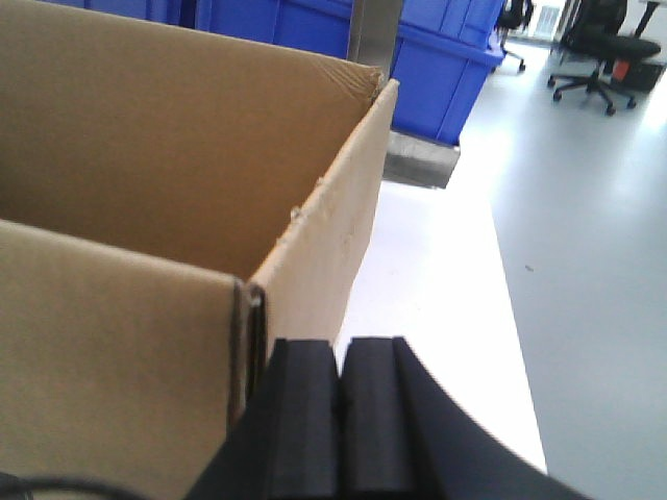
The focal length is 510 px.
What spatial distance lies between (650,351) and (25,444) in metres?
1.881

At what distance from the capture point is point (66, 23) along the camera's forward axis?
0.373 meters

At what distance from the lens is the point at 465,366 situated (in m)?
0.509

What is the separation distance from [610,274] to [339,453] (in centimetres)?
221.0

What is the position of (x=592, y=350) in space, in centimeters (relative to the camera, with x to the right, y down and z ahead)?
(81.1, 37.0, 164.3)

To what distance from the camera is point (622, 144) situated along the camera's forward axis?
10.432 ft

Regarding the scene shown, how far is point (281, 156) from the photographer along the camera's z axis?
39.0 centimetres

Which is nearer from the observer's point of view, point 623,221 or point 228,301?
point 228,301

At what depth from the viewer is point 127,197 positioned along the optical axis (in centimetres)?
43.1

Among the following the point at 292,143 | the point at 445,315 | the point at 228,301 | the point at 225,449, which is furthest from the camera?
the point at 445,315

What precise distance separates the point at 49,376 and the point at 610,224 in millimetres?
2548

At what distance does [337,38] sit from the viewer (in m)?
0.766

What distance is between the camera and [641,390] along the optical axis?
152.5 centimetres

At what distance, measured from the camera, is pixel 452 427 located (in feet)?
0.254

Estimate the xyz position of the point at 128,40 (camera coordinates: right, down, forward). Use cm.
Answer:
(-14.6, -13.7, 37.1)

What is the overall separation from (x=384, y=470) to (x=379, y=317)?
48.3 cm

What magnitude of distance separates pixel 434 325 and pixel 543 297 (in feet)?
4.735

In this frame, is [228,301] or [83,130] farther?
[83,130]

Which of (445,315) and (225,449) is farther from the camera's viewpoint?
(445,315)

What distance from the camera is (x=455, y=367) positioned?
1.659 feet

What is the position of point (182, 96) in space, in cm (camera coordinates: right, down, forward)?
(-11.1, -10.1, 38.2)

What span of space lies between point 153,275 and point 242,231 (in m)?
0.293

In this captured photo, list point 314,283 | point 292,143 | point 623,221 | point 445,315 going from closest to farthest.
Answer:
point 314,283 < point 292,143 < point 445,315 < point 623,221
